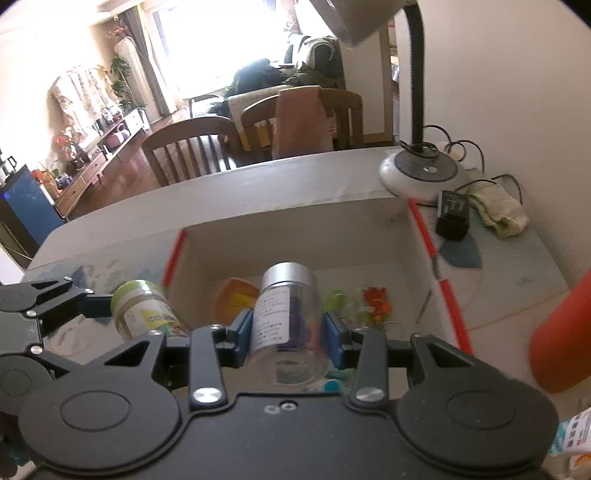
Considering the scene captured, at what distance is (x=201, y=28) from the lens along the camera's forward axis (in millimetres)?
3262

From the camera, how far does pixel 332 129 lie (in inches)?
38.91

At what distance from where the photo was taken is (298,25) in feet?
10.746

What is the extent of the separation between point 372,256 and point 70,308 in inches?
13.17

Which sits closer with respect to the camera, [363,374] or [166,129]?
[363,374]

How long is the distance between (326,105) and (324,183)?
0.563 meters

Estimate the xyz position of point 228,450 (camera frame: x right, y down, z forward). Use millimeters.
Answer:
(-11, 37, 41)

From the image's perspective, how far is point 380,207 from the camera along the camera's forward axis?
11.66 inches

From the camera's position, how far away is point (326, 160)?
1.857 feet

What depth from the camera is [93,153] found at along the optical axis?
8.904ft

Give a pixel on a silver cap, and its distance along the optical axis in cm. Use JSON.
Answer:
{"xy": [288, 274], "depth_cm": 14.4}

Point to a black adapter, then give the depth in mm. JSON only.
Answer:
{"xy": [453, 213], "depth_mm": 337}

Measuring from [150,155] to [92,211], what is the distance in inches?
86.31

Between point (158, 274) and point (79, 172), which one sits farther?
point (79, 172)

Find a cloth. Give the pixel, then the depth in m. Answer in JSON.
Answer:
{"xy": [495, 210], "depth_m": 0.363}

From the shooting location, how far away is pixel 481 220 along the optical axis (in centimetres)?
37.4

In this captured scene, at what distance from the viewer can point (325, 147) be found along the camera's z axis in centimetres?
100.5

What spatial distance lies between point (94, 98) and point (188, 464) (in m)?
4.457

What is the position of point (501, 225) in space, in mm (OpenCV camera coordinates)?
(338, -43, 346)

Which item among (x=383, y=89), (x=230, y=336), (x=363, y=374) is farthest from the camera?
(x=383, y=89)
